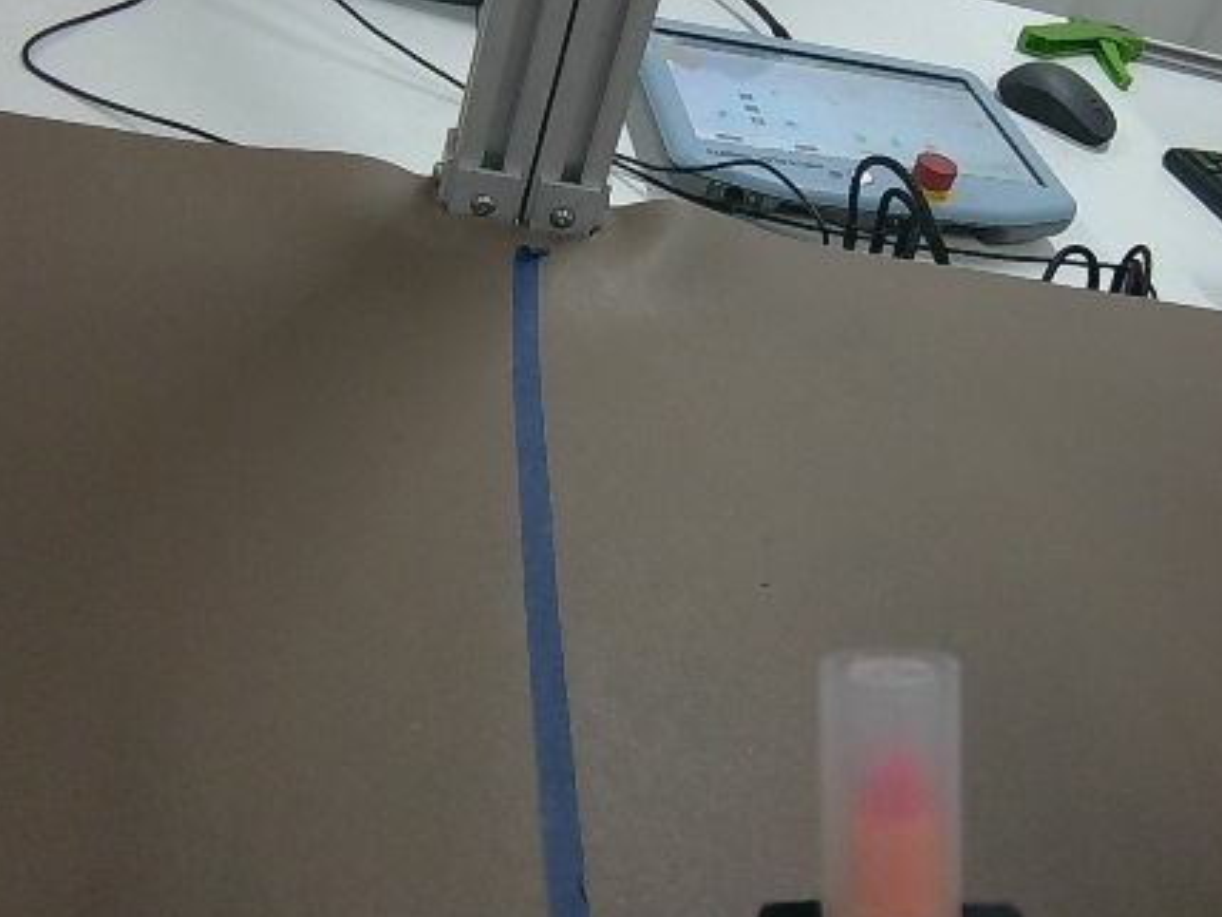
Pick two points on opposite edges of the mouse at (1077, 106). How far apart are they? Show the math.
True span: about 10.3 cm
Edge pixels: (1007, 74), (1116, 124)
Span in pixels = sqrt((1116 - 1007)^2 + (124 - 74)^2) = 120 px
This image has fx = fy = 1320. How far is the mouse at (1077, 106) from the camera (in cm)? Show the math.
Distance = focal length * true span / span in pixels = 1320 * 10.3 / 120 = 113.3 cm
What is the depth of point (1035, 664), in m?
0.45
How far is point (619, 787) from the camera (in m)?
0.36
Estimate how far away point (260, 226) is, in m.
0.50
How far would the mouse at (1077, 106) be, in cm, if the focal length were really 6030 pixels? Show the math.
Distance = focal length * true span / span in pixels = 6030 * 10.3 / 120 = 517.6 cm
